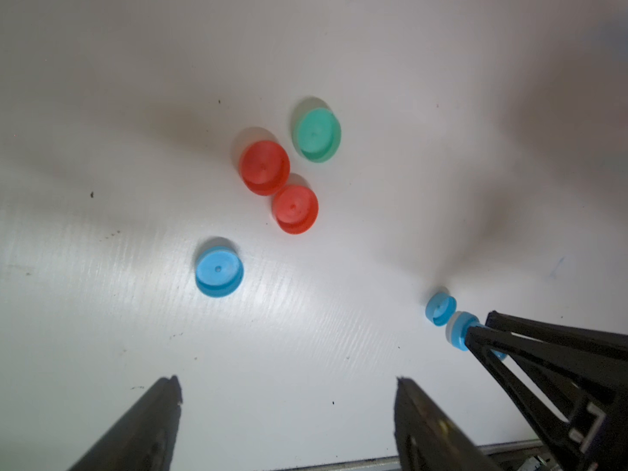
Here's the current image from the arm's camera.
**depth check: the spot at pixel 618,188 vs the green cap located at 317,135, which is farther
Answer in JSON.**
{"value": "spot at pixel 618,188"}

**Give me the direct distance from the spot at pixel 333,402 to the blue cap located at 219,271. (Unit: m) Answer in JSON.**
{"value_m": 0.148}

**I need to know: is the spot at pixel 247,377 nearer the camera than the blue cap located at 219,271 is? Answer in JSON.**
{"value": false}

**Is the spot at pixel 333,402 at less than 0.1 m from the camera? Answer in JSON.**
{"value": false}

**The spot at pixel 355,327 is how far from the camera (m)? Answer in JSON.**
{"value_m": 0.221}

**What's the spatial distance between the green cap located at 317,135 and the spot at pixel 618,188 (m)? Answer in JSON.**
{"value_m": 0.355}

